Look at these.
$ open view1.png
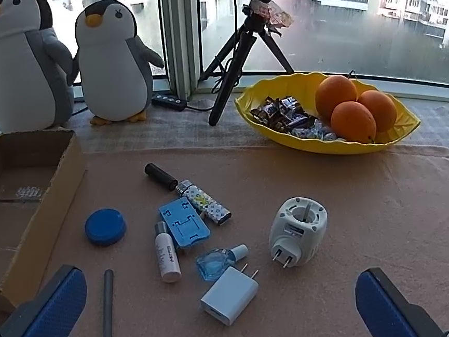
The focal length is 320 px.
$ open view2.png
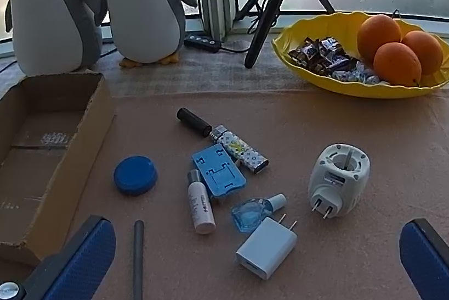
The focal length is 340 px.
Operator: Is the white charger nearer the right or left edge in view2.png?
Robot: right
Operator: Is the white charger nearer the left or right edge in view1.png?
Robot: right
